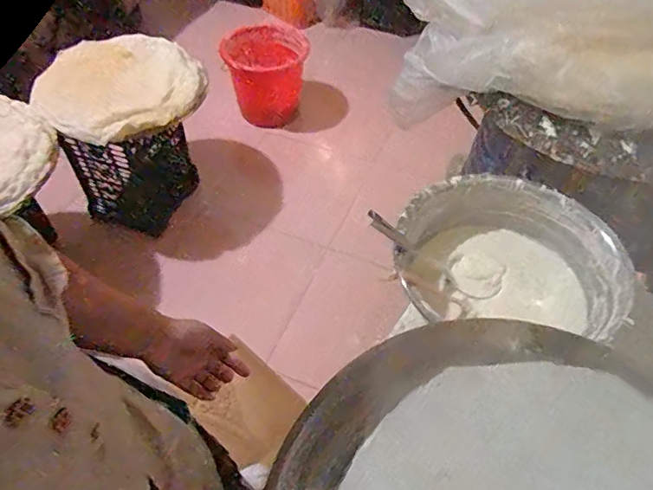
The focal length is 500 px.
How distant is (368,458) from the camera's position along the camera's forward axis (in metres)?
0.524

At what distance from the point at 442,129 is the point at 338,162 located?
50.9 centimetres

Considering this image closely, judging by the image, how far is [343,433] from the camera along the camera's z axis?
0.537 meters

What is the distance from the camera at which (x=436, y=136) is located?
2310 mm

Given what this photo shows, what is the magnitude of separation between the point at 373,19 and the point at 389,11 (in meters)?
0.093

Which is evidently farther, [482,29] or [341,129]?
[341,129]

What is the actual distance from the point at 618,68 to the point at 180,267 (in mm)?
1352

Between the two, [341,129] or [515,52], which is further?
[341,129]

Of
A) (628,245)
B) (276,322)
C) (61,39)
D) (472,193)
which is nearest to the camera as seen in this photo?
(628,245)

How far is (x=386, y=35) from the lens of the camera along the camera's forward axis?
247.3 centimetres

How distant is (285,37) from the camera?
6.985 feet

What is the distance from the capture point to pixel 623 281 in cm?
91.3

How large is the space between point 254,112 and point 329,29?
0.742 metres

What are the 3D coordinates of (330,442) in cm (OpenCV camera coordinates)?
(0.4, 21.1, 53.2)

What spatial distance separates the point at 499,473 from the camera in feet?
1.721

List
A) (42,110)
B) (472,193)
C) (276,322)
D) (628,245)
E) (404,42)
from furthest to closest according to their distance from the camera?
1. (404,42)
2. (276,322)
3. (42,110)
4. (472,193)
5. (628,245)

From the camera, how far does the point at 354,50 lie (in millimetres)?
2531

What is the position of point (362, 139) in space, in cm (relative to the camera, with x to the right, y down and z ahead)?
(16.9, -49.5, 235.4)

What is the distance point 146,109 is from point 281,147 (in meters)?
0.826

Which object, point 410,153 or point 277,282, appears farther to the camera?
point 410,153

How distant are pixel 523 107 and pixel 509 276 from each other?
0.349 meters

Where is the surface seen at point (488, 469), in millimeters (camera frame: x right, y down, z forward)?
(170, 237, 527)

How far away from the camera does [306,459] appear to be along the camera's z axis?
52.5cm
